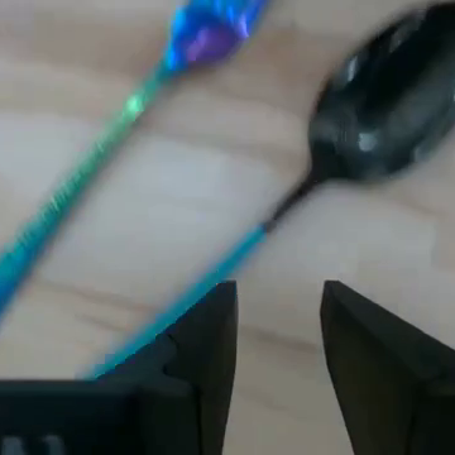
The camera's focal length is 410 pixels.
1. To push the possibly iridescent fork at (85, 177) away from the spoon at (387, 94), which side of the possibly iridescent fork at (85, 177) does my hand go on, right or left, from the camera's view?
1: left
2: right
2
2. Which side of the spoon at (387, 94), right or left as the camera sees it, would you poke so that it slides farther from the possibly iridescent fork at (85, 177)?
1: right
2: left
2
